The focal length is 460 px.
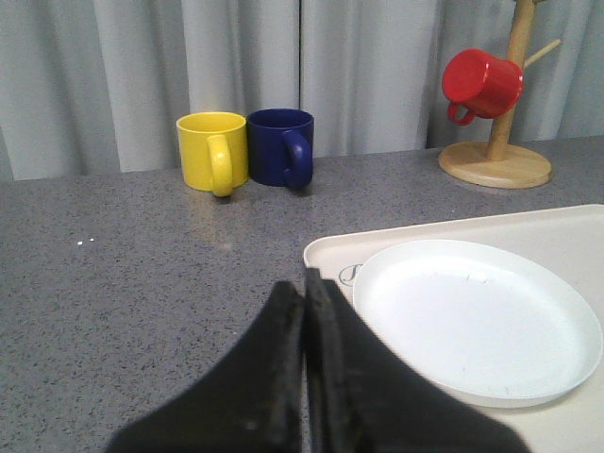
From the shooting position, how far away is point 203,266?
447 mm

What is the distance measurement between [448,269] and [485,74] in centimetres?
24.0

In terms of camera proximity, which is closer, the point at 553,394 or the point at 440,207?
the point at 553,394

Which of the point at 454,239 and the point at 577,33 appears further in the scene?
the point at 577,33

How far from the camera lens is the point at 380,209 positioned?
1.799 ft

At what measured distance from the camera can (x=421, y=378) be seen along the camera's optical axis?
7.1 centimetres

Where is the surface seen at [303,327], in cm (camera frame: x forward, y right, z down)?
(10.6, 0.0, 2.8)

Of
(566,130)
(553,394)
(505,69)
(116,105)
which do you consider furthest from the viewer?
(566,130)

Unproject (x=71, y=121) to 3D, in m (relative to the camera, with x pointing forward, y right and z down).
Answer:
(0.631, -0.313, -0.114)

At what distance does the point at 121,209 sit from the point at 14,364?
0.237m

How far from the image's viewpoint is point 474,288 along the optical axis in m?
0.415

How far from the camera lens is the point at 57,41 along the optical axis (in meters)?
0.589

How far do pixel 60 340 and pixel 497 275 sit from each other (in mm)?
372

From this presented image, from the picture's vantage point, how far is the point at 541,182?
1.990 feet

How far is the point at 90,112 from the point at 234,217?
0.910ft

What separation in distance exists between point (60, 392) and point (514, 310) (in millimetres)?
351

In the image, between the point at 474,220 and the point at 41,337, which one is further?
the point at 474,220

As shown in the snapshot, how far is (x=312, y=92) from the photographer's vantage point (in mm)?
646

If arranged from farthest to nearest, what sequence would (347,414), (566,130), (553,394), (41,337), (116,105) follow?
(566,130)
(116,105)
(41,337)
(553,394)
(347,414)

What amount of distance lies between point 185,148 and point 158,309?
24.7 cm

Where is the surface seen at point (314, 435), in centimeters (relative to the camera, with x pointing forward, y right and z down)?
(9.8, 0.2, 4.8)

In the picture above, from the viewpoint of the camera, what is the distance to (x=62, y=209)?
55.0 centimetres

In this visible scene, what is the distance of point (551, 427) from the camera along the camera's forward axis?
0.960ft
